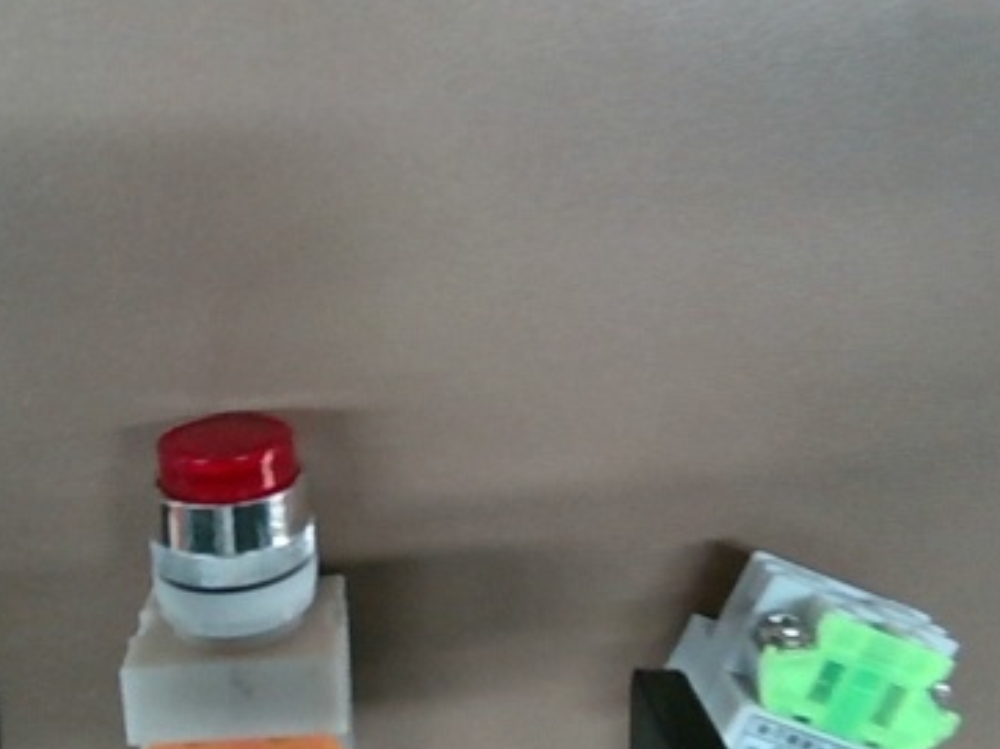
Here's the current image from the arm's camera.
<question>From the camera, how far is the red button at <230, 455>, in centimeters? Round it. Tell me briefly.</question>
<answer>The red button at <230, 455> lies at roughly 17 cm from the camera.</answer>
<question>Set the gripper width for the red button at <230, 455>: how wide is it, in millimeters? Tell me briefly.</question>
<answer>The breadth of the red button at <230, 455> is about 22 mm.</answer>
